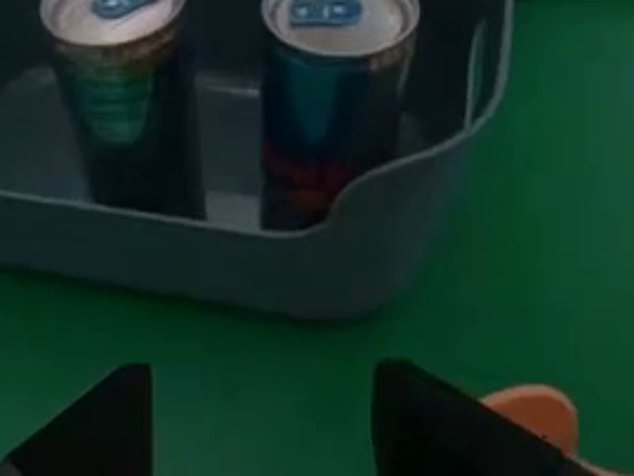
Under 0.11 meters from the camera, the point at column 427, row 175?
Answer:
nope
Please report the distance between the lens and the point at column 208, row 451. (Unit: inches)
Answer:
Close to 12.1 inches.
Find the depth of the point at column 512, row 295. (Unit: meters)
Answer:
Around 0.367 meters.
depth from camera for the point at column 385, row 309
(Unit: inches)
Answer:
Close to 14.1 inches.
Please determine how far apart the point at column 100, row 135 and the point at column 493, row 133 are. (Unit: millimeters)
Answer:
It comes to 231 millimeters.
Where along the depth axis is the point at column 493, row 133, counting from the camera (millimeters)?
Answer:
438 millimeters or so.
